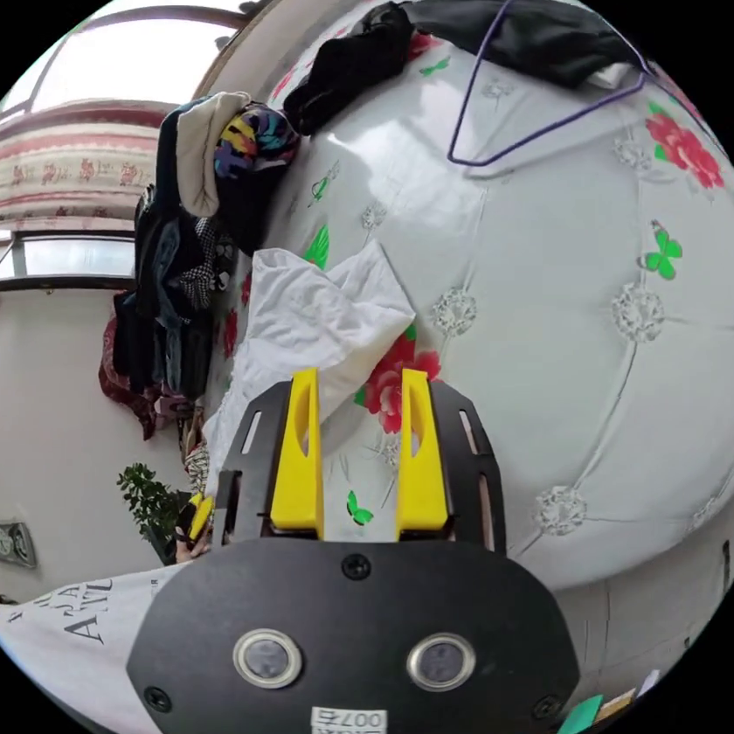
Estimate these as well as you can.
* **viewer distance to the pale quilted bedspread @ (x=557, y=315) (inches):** 4
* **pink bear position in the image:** No pink bear in this image
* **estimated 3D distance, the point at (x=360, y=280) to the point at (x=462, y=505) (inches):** 7
